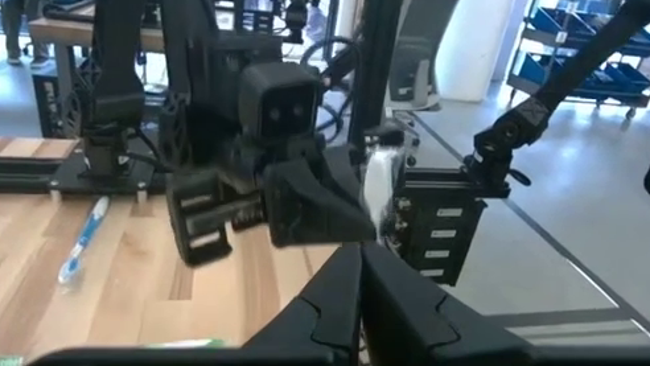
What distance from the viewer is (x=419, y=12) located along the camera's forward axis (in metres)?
2.246

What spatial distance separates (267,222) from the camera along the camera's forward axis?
0.284 meters

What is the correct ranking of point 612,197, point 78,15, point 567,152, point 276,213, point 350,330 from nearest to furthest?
point 350,330, point 276,213, point 78,15, point 612,197, point 567,152

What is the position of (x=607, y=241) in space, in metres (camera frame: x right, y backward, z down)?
(1.591, -2.397, 0.328)

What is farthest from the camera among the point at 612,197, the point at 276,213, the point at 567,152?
the point at 567,152

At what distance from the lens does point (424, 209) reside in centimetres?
71.1

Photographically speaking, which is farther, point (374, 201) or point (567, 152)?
point (567, 152)

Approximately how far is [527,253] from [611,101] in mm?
3479

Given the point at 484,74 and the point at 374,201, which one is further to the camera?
the point at 484,74

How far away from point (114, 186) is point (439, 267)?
0.547 meters

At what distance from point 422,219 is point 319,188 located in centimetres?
48.7

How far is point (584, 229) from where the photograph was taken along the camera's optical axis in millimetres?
2494

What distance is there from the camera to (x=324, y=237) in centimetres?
26.5

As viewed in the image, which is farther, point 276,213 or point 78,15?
point 78,15

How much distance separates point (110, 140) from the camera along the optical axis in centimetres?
56.4

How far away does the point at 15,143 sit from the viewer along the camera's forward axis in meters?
0.689

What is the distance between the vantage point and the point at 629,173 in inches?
132.83

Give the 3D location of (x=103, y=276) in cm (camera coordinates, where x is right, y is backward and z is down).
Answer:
(-23.4, -44.8, 9.9)

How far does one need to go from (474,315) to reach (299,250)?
473 mm

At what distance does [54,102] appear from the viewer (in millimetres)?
2234

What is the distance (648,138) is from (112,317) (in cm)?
520.4

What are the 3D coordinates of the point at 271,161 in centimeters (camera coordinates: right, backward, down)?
(-3.6, -28.7, -1.4)

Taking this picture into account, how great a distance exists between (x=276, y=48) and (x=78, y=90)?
1.060 feet
